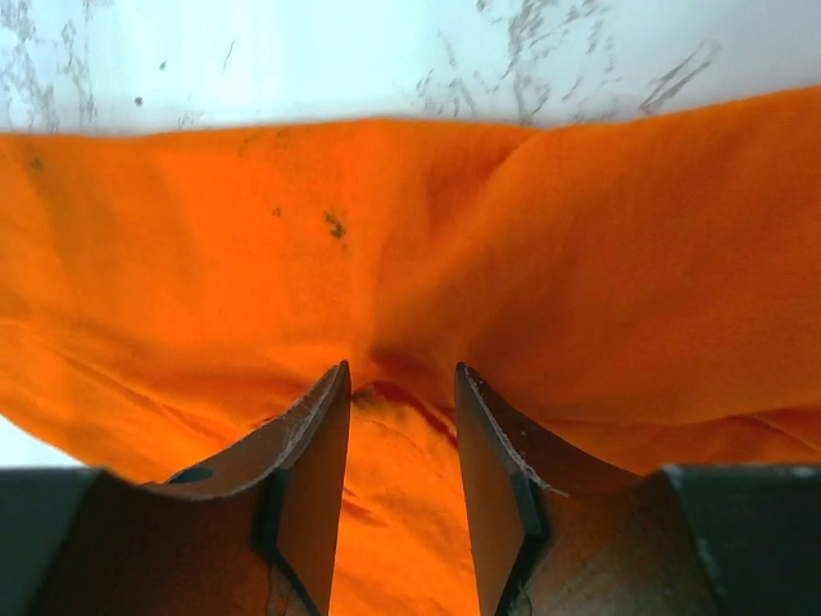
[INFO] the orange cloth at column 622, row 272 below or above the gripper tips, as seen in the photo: Above.
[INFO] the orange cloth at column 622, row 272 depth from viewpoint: 115 mm.
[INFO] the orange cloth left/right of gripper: Right.
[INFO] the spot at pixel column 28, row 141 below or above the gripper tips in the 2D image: Above.
